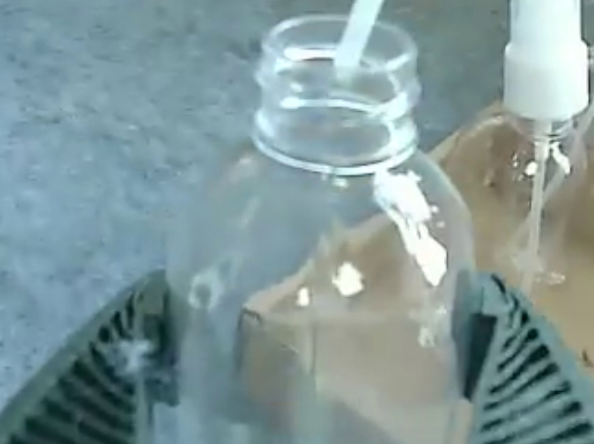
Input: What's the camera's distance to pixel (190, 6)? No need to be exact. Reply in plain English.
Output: Depth: 44 cm.
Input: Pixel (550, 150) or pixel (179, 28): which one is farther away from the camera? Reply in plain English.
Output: Pixel (179, 28) is farther.
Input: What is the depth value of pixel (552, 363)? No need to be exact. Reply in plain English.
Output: 11 cm or so.
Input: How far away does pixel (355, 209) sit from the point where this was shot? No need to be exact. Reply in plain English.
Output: I'd estimate 12 cm.
